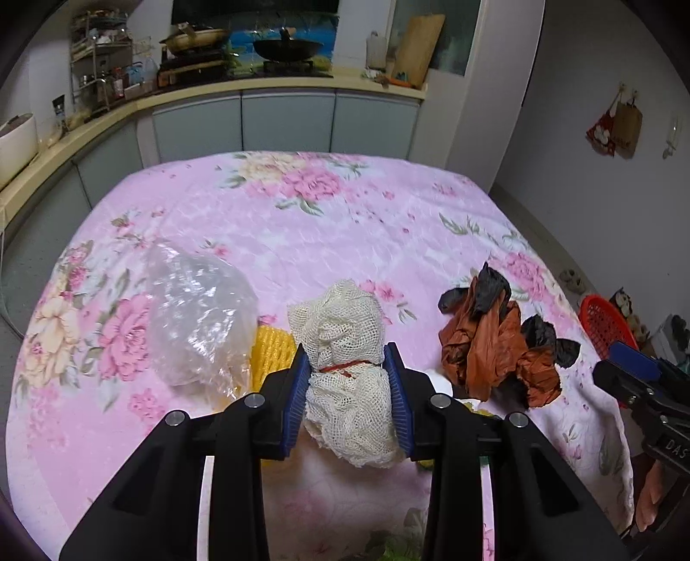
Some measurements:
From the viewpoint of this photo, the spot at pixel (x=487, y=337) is one hundred forty-one millimetres away.
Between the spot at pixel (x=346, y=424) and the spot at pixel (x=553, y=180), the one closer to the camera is the spot at pixel (x=346, y=424).
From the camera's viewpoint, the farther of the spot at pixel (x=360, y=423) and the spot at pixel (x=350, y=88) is the spot at pixel (x=350, y=88).
